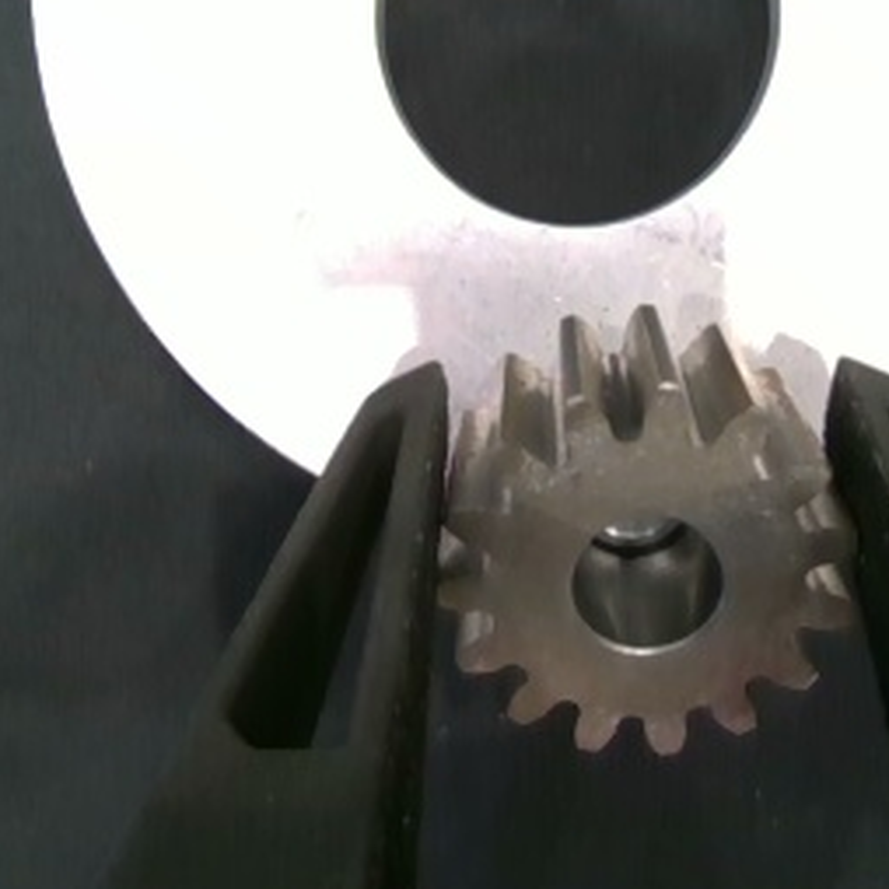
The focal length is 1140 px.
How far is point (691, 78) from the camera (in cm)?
14.9
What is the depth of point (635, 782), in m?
0.176
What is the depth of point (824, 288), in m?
0.148
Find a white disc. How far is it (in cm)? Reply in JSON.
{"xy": [316, 271], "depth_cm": 14.9}
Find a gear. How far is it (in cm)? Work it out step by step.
Location: (642, 516)
Endpoints: (637, 720), (668, 347)
Apparent span = √((668 - 637)² + (720 - 347)²) = 374 px
Physical span ≈ 3.7 cm
Distance = focal length × physical span / apparent span = 1140 × 3.7 / 374 = 11.3 cm
